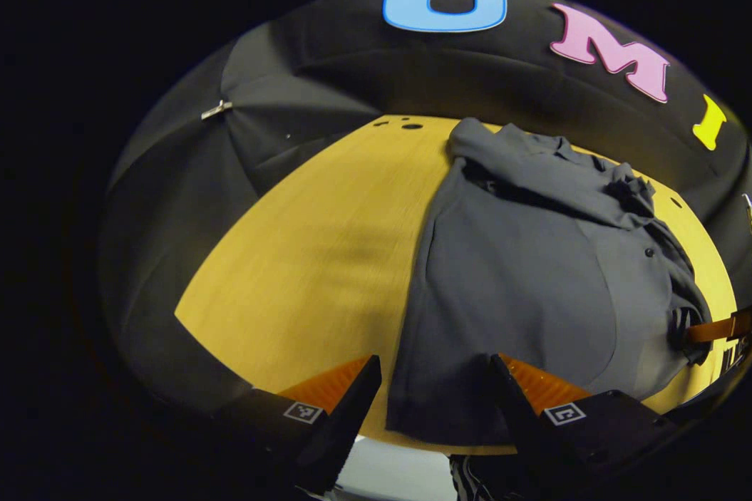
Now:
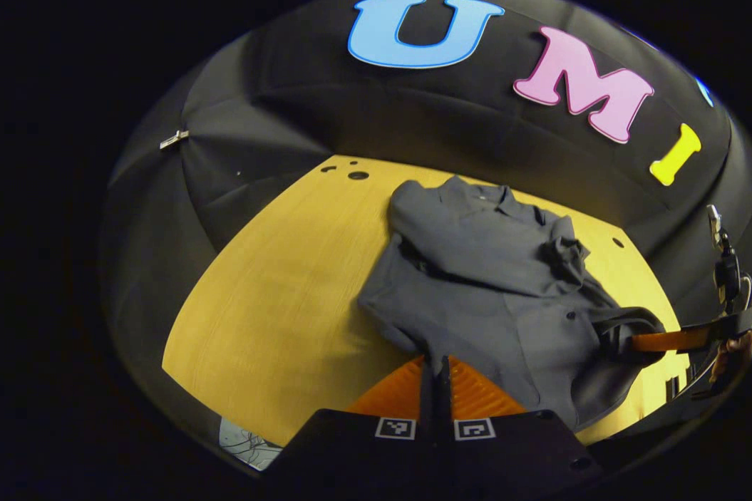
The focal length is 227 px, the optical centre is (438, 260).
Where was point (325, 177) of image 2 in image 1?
[377, 130]
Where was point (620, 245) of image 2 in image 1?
[678, 205]
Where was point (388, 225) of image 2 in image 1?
[448, 157]
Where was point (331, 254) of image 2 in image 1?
[390, 181]
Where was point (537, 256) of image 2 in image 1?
[604, 191]
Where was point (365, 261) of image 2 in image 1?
[426, 186]
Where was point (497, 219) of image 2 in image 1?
[558, 161]
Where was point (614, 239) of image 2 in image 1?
[672, 199]
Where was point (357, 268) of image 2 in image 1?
[418, 191]
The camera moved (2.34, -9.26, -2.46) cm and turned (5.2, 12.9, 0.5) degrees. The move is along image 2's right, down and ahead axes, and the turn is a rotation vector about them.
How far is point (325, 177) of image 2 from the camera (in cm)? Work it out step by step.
Same point in image 1: (377, 130)
Lens distortion: too large to triangulate
Estimated depth ≈ 50.2 cm
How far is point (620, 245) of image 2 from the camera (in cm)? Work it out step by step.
Same point in image 1: (678, 205)
Lens distortion: too large to triangulate
Estimated depth ≈ 57.3 cm
